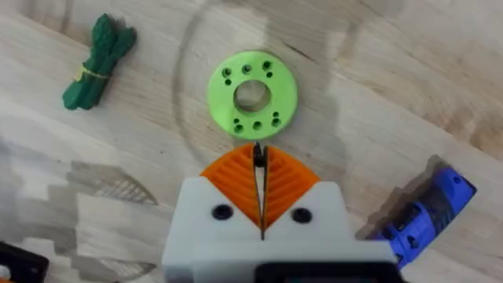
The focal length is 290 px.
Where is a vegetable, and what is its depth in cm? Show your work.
Position in the image: (96, 60)
Opposite edges: (73, 109), (122, 20)
Size in pixels = sqrt((122 - 73)**2 + (109 - 20)**2) = 102 px
True size ~ 9.8 cm
Depth = focal length * true size / size in pixels = 290 * 9.8 / 102 = 27.9 cm
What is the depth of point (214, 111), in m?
0.284
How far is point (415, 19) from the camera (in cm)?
27.2
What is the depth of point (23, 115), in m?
0.306
